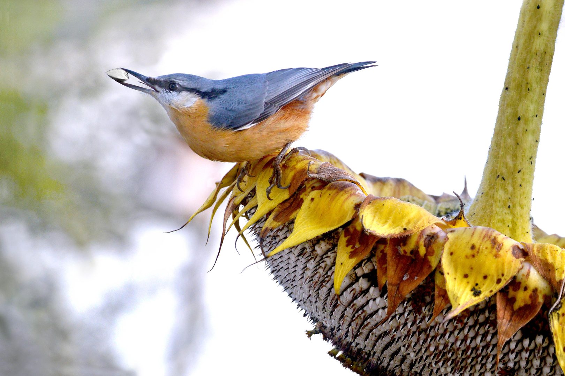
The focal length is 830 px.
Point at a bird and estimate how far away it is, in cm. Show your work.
Pixel: (242, 109)
Opposite edges: (111, 77), (375, 66)
Span in the image = √((375 − 111)² + (77 − 66)²) = 264 px
Real span ≈ 15.0 cm
Depth = focal length × real span ÷ span in the image = 830 × 15.0 ÷ 264 = 47.2 cm
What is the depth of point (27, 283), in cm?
62.5
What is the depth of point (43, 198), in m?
0.616
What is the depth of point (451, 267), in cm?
32.9
